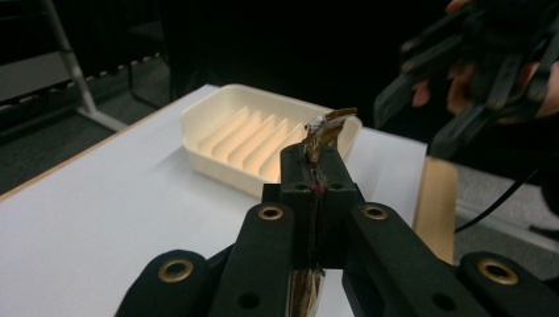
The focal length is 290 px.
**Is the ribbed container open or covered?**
Open, with no cover

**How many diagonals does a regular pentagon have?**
A regular pentagon has five diagonals.

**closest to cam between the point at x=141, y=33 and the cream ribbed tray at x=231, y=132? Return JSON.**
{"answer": "cream ribbed tray at x=231, y=132"}

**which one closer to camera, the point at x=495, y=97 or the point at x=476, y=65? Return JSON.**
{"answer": "point at x=495, y=97"}

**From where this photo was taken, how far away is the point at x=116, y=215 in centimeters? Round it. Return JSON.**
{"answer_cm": 37}

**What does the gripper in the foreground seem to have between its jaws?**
It is holding a thin, irregular item with brown and silvery patches.

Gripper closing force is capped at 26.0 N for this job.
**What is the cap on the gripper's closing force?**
26.0 N

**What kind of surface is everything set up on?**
It is a flat white tabletop with a light wood-coloured edge.

